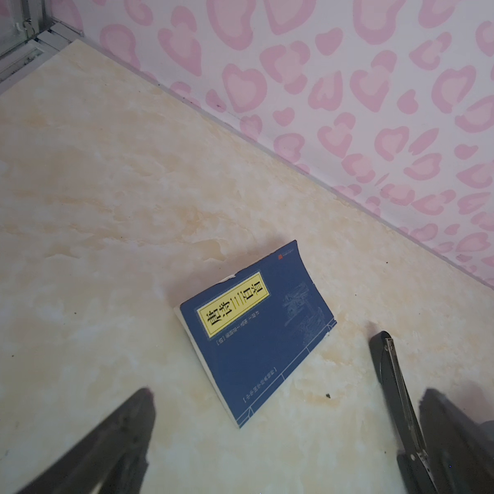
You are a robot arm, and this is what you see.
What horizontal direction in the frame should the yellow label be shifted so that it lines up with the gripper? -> Right.
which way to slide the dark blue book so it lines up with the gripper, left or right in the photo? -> Right.
